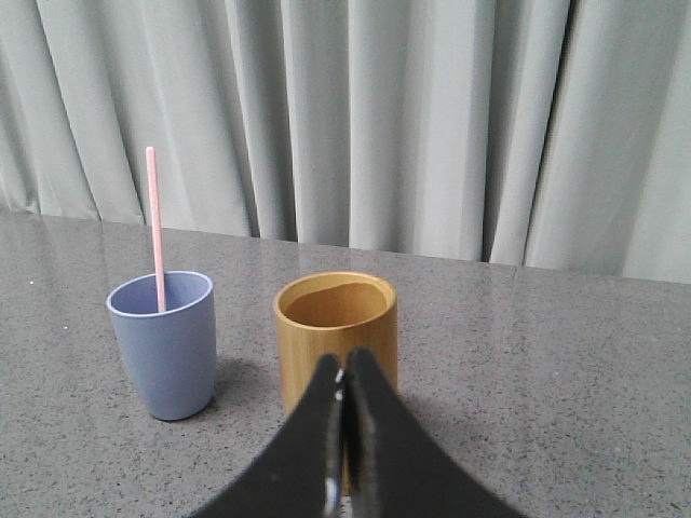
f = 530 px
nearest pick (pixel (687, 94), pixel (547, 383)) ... Pixel (547, 383).
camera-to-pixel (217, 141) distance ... 31.0 inches.
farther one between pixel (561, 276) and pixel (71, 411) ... Pixel (561, 276).
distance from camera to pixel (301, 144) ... 29.5 inches.
